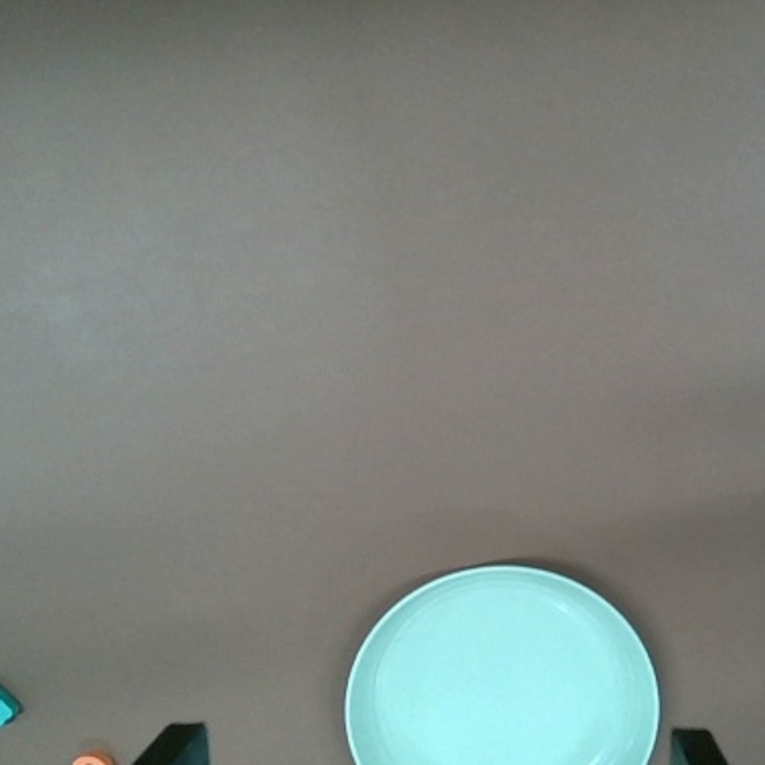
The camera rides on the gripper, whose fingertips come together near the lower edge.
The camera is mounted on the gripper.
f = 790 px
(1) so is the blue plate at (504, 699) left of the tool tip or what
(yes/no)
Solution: no
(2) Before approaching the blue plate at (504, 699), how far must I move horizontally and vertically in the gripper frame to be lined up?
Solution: 1 inch to the right, 5 inches down
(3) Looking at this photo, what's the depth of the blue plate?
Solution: approximately 20 inches
